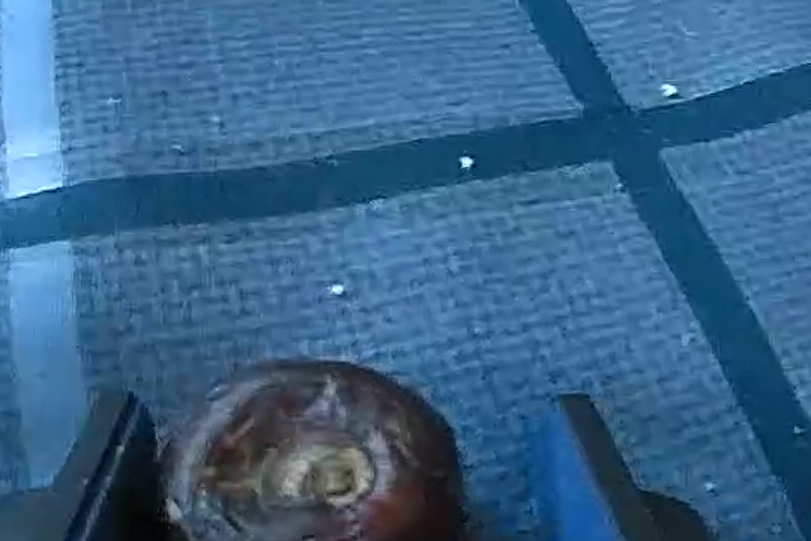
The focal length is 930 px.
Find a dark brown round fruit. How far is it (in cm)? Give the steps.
Position in the image: (313, 480)
Edges: (161, 507), (461, 507)
Size in the image = 461 − 161 = 300 px
True size ≈ 3.5 cm
Distance = focal length × true size ÷ size in the image = 930 × 3.5 ÷ 300 = 10.8 cm
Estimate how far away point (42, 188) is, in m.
0.149
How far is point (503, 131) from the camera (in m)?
0.164
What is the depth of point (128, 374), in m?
0.129
